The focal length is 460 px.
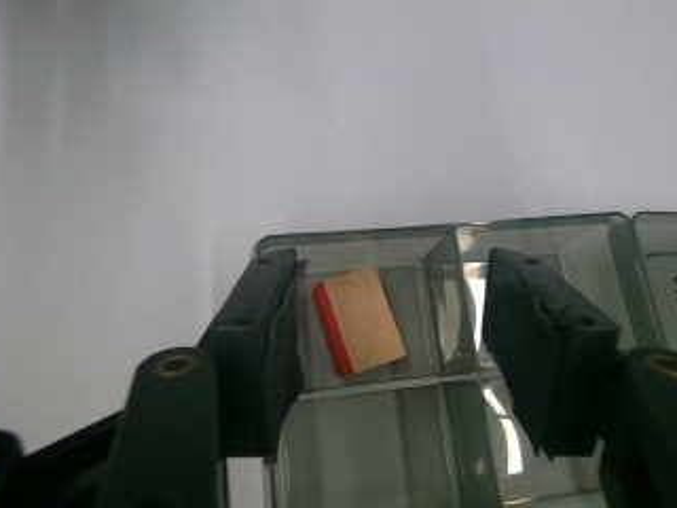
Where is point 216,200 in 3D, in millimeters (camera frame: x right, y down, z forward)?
(-49, -22, 190)

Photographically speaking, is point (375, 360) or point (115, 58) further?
point (115, 58)

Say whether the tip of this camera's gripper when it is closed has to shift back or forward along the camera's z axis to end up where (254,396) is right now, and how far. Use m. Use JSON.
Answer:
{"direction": "back", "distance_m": 0.039}

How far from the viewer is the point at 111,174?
7.42 inches

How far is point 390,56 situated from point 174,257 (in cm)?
13.5

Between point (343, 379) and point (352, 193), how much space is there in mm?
77

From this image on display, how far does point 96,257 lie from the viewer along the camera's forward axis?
179 millimetres

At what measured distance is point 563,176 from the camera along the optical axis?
0.686 ft

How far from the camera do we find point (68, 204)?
0.601ft

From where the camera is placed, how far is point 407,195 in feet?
0.652

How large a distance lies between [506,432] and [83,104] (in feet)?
0.713

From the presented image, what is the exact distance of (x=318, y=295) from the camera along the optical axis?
0.546 ft

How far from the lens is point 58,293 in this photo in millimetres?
174

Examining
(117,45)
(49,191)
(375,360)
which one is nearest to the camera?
(375,360)

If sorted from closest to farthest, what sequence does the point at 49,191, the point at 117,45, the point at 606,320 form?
the point at 606,320 → the point at 49,191 → the point at 117,45

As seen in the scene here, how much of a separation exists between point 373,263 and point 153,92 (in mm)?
121

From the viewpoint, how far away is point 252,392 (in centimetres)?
7.3

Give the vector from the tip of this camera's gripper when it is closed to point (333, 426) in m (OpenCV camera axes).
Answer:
(-0.014, 0.057, 0.057)

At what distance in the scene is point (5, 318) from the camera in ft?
0.556

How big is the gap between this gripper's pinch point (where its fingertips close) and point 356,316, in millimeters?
54

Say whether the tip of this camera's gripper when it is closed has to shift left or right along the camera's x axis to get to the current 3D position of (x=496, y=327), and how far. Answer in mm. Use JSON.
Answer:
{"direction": "right", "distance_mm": 20}

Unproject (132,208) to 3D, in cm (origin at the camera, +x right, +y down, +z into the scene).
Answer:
(-8.2, -1.8, 18.5)

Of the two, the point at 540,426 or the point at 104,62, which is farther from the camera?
the point at 104,62

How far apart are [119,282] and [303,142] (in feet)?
0.306

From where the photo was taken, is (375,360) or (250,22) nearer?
(375,360)

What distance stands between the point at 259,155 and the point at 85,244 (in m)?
0.076

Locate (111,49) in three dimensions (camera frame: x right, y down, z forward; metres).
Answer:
(-0.100, -0.090, 0.204)
